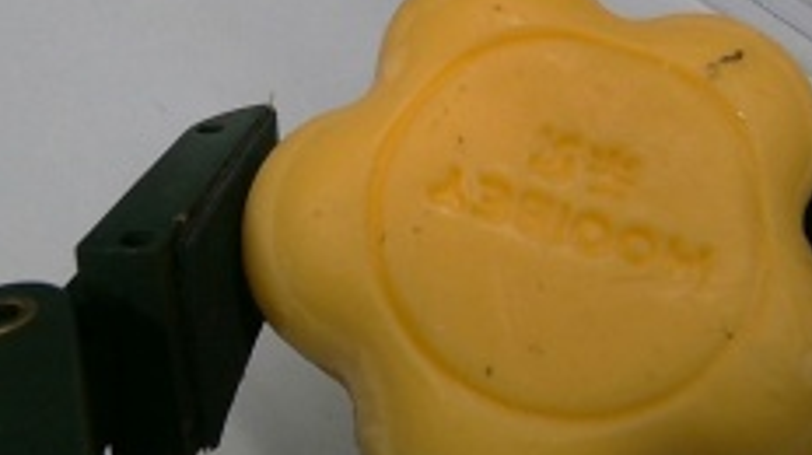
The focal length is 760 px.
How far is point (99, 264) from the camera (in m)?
0.065
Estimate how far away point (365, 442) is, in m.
0.062
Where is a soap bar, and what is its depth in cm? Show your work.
Location: (558, 236)
Edge pixels: (263, 298), (798, 210)
Size in pixels = √((798 - 263)² + (298 - 210)²) = 542 px
True size ≈ 4.7 cm
Distance = focal length × true size / size in pixels = 760 × 4.7 / 542 = 6.6 cm
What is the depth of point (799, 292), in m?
0.062
